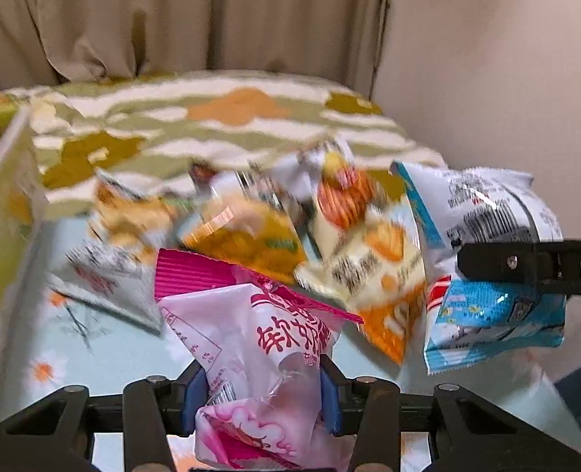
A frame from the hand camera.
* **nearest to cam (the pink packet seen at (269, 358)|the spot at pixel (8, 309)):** The pink packet seen at (269, 358).
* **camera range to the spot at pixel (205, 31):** 1.198 metres.
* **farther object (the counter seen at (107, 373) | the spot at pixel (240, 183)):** The spot at pixel (240, 183).
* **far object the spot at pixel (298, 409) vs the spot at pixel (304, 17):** The spot at pixel (304, 17).
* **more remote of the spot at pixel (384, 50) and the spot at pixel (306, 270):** The spot at pixel (384, 50).
